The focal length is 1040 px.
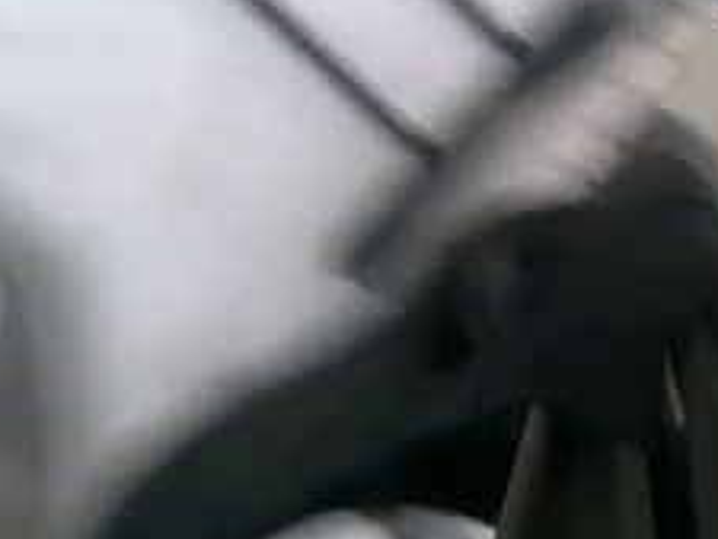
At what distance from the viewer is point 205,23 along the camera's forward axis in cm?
95.0

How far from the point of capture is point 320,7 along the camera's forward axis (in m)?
0.980

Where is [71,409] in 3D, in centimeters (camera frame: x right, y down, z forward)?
(-23.3, 11.7, 90.4)

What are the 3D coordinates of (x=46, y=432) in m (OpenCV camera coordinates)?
(-0.251, 0.135, 0.898)

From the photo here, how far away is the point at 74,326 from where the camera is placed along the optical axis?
909mm

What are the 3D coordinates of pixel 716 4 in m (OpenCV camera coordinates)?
(0.218, -0.163, 0.608)

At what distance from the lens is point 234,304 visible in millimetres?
943

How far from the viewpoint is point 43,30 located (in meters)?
0.915

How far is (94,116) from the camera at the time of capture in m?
0.924

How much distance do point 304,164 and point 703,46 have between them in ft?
1.382

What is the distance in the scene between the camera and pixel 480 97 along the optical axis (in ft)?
3.333

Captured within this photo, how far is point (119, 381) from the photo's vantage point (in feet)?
3.002

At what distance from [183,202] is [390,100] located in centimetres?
21.3

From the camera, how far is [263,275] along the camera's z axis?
95.1cm
